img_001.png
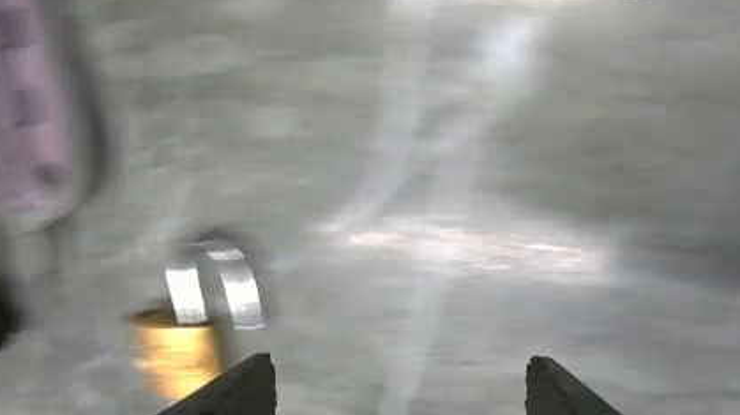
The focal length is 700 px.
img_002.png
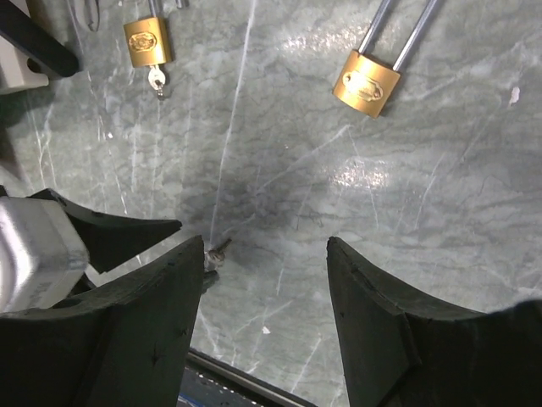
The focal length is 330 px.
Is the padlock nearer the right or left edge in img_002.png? left
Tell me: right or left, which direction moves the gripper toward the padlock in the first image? left
